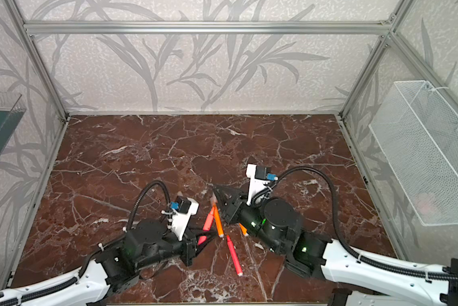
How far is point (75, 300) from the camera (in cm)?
52.6
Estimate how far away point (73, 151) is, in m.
1.116
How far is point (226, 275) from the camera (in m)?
0.834
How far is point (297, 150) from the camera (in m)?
1.119
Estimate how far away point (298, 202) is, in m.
0.983
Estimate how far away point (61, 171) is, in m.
1.060
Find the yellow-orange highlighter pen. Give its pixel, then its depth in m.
(220, 229), 0.907 m
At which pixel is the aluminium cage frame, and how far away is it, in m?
(61, 108), 1.226 m
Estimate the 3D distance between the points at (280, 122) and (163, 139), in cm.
48.2
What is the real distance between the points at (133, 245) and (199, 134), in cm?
65.6
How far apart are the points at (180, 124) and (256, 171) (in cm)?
59.6
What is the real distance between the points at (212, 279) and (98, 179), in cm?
50.8
